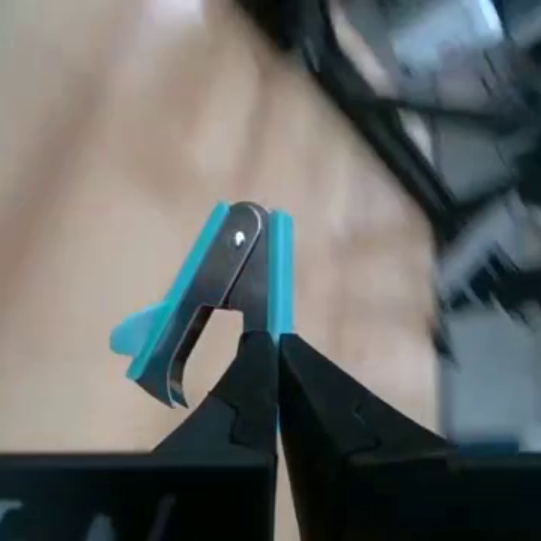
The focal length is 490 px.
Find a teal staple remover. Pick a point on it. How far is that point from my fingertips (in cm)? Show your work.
Where the fingertips would meet: pixel (279, 361), depth ≈ 11.0 cm
Teal staple remover: pixel (235, 277), depth ≈ 11.5 cm
Ahead = object depth - fingertip depth = 11.5 - 11.0 = 0.5 cm
Right of the fingertips ≈ -1.0 cm
Down from the fingertips ≈ -1.9 cm
Total distance = sqrt(ahead^2 + right^2 + down^2) = sqrt(0.5^2 + (-1.0)^2 + (-1.9)^2) = 2.2 cm
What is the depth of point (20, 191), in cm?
24.8
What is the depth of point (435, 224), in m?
0.66
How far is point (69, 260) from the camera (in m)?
0.26
